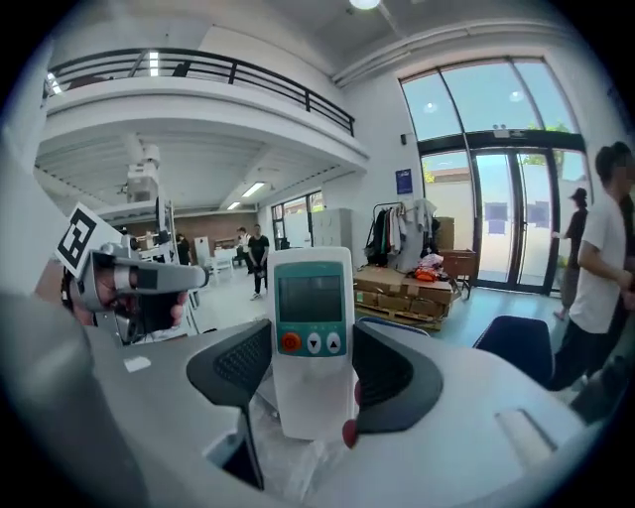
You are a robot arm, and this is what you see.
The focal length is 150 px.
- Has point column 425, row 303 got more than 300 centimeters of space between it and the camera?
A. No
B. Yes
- A. No
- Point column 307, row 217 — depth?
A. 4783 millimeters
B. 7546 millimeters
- A. 4783 millimeters
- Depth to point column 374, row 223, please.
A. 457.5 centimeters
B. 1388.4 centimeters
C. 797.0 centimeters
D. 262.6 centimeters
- D. 262.6 centimeters
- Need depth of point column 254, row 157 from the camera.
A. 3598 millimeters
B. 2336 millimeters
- B. 2336 millimeters
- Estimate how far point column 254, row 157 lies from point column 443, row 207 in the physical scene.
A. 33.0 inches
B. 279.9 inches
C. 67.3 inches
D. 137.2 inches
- D. 137.2 inches
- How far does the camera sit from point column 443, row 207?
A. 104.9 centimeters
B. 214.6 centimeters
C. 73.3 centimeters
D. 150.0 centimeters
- B. 214.6 centimeters
